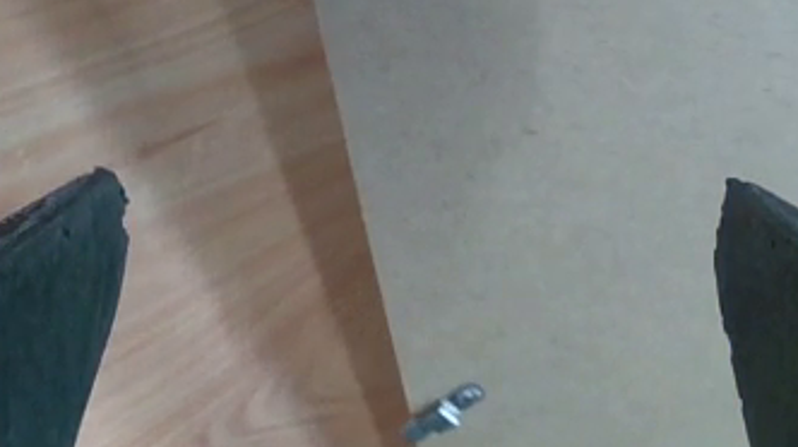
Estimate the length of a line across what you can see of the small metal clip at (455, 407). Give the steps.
Real size: about 2.4 cm
Opposite edges: (404, 439), (484, 390)
Size in the image = sqrt((484 - 404)^2 + (439 - 390)^2) = 94 px
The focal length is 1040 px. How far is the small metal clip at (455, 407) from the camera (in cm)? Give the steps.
Depth = focal length * real size / size in the image = 1040 * 2.4 / 94 = 26.6 cm
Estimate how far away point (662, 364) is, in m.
0.26
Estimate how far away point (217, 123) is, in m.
0.27
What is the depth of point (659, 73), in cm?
20.5
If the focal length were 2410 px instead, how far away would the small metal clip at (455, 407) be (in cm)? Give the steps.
Depth = focal length * real size / size in the image = 2410 * 2.4 / 94 = 61.5 cm
